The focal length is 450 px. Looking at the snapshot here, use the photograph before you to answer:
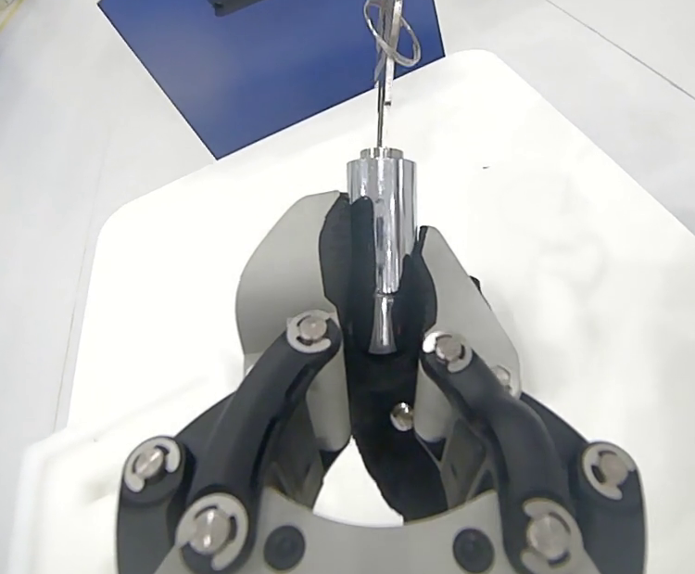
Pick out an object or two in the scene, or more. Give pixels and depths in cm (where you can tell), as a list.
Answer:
- chrome lock cylinder [382,223]: 11.5 cm
- key [385,86]

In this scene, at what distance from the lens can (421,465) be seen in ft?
0.353

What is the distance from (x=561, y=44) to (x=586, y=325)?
153.0 centimetres

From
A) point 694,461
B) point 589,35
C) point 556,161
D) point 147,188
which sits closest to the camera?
point 694,461

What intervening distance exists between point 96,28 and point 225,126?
11.059 feet

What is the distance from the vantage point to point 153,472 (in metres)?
0.072

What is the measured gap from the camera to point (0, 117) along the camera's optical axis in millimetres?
2782

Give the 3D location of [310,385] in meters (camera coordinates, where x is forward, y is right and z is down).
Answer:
(0.085, -0.007, 0.018)

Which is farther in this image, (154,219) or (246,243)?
(154,219)

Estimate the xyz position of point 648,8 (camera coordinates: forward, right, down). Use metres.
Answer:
(1.373, 1.074, -0.987)

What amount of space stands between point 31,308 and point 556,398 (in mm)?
1818

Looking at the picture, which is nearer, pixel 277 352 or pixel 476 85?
pixel 277 352

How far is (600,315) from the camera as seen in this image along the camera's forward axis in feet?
1.081

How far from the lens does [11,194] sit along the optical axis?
214.3 cm

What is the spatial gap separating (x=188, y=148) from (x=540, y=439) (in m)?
1.995

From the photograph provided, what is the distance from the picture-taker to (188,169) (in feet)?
5.757

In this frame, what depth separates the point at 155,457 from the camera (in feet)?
0.243

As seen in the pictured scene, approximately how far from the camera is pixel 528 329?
34.6cm
